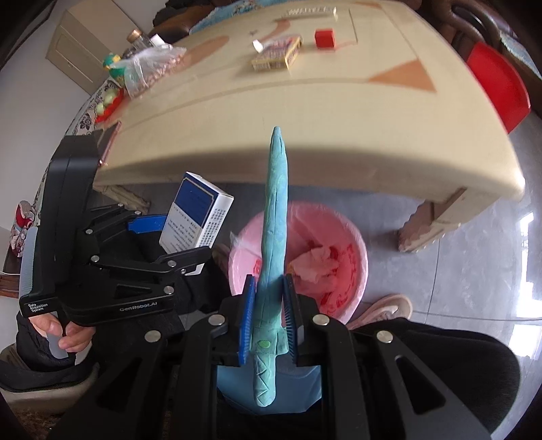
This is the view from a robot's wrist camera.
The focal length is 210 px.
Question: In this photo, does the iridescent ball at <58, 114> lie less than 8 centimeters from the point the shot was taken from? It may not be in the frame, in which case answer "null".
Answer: null

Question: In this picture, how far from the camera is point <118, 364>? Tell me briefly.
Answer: Along the camera's viewing axis, point <118, 364> is 4.4 centimeters out.

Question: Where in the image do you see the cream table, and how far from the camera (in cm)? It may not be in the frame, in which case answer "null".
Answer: <339, 135>, 18.6 centimeters

